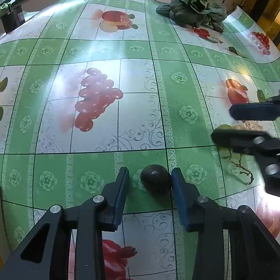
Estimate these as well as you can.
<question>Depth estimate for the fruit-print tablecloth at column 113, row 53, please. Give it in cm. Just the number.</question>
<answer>19.2</answer>
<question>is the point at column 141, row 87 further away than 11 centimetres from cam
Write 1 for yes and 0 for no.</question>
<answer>1</answer>
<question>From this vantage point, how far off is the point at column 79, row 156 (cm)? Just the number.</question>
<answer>13.5</answer>
